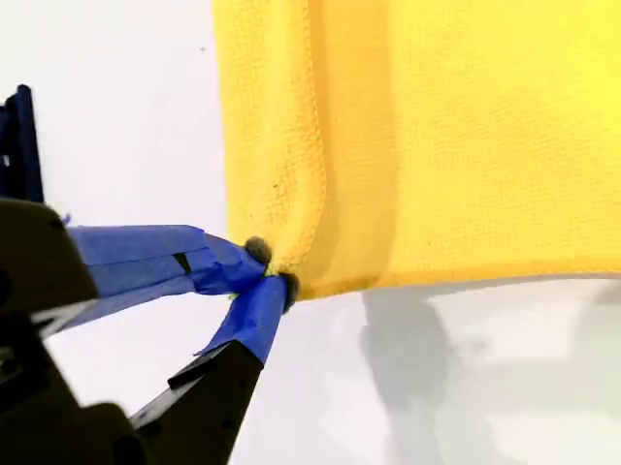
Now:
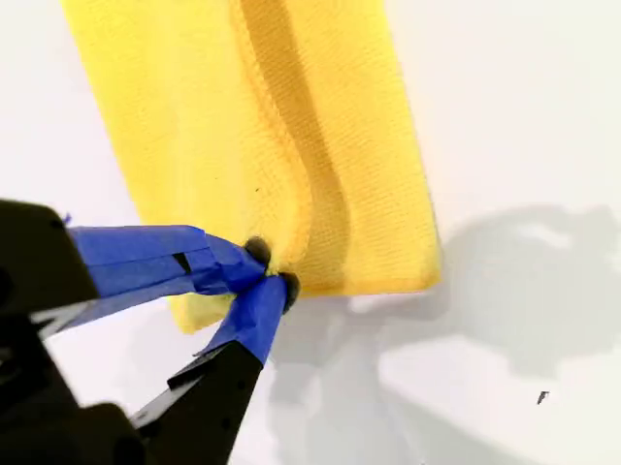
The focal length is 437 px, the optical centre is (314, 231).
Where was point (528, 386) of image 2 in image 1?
out of view
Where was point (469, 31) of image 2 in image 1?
out of view
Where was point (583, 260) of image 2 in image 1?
out of view
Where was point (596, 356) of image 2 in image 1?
out of view
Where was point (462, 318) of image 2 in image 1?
out of view
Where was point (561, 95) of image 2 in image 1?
out of view
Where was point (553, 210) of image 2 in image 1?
out of view
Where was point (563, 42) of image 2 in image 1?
out of view
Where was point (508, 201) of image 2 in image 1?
out of view
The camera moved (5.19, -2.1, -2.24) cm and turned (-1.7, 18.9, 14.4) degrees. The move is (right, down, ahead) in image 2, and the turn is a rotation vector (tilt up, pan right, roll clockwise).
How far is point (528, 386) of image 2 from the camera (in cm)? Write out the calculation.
Match in image 1: out of view, so can't triangulate
Depth: about 14.4 cm
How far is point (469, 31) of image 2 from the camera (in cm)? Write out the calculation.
Match in image 1: out of view, so can't triangulate
Depth: about 13.6 cm
